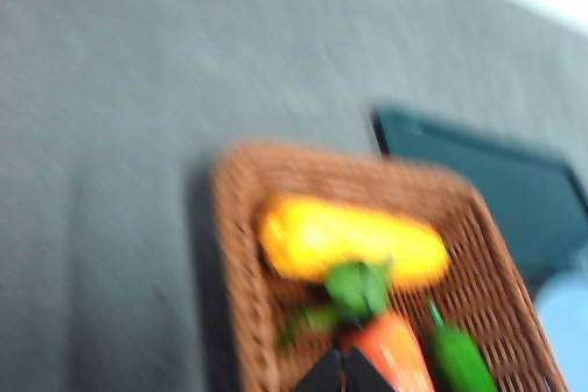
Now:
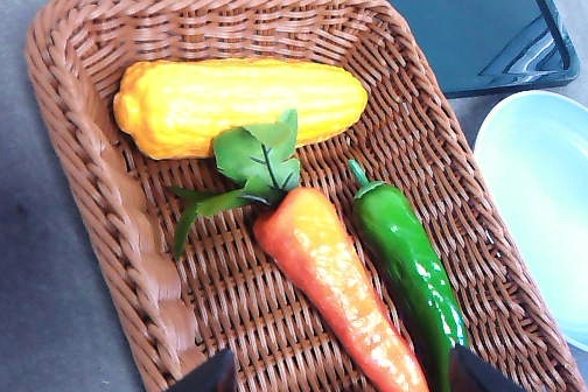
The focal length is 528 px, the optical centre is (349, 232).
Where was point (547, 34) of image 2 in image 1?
out of view
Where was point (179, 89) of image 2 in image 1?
[312, 219]
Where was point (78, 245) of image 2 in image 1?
[196, 333]
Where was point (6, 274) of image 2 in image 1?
[136, 344]
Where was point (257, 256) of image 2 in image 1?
hidden
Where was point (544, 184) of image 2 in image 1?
out of view
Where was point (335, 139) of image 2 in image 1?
[413, 288]
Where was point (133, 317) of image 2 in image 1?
[255, 386]
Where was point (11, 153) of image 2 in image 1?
[162, 250]
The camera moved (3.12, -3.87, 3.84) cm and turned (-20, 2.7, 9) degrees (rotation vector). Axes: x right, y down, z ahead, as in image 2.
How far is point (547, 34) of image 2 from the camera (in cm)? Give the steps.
Same point in image 1: out of view, so can't triangulate
Estimated depth ~ 48.6 cm
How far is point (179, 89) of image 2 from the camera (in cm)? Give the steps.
Same point in image 1: (312, 219)
Lens distortion: small
With the camera's turn undone = (312, 219) rotated by (20, -2.7, -9) degrees = (266, 34)
Disparity in x = 266 - 179 = 87 px
Pixels from centre = 266 - 349 = -83 px
Depth = (focal length * move right - pixels from centre * move ahead) / disparity = (528 * 3.12 - (-83) * 3.84) / 87 = (1647.36 - (-318.72)) / 87 = 1966.08 / 87 = 22.6 cm
